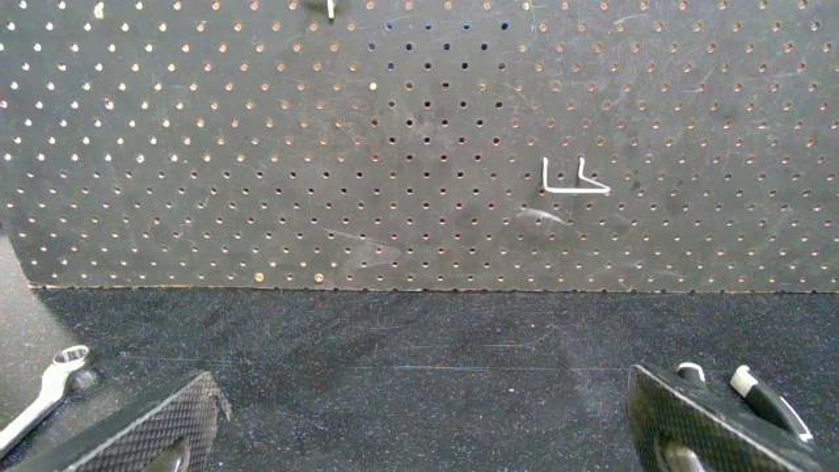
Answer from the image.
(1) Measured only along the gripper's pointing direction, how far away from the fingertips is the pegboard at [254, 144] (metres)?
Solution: 0.242 metres.
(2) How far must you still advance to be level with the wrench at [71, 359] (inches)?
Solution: 5.5 inches.
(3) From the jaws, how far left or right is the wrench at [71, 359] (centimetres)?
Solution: 24.7 centimetres to the left.
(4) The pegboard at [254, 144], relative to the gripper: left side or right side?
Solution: Left.
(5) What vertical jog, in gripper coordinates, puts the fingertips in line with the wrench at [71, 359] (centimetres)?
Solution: 13.4 centimetres down.
